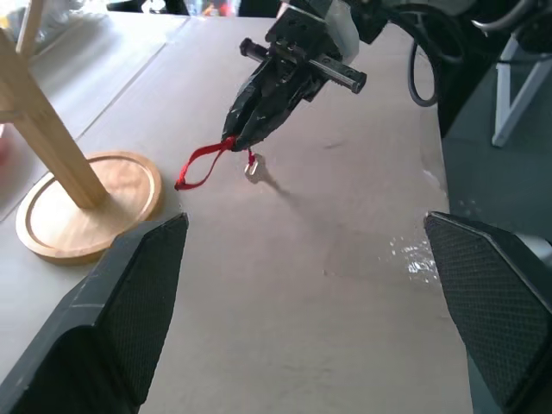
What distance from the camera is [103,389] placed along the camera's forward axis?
0.060m

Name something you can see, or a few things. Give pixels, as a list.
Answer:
- red keychain (208, 161)

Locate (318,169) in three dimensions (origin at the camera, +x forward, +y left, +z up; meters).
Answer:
(0.341, -0.043, 0.039)

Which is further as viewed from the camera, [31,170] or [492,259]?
[31,170]

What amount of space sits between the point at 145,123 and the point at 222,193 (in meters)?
0.162

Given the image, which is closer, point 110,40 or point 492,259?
point 492,259

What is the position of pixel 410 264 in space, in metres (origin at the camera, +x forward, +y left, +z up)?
(0.266, -0.106, -0.044)

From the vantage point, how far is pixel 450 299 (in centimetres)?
9.0

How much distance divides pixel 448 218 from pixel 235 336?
18.6 cm

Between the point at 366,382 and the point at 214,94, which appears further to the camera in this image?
the point at 214,94

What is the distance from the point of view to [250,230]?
29.4cm

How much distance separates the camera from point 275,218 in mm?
301

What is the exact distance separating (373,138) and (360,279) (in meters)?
0.175

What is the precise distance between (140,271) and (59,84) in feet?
1.735

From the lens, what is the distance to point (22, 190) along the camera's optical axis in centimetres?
33.8

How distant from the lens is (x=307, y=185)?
327 millimetres

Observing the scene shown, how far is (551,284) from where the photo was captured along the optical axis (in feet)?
0.203

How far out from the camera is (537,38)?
1.004 feet
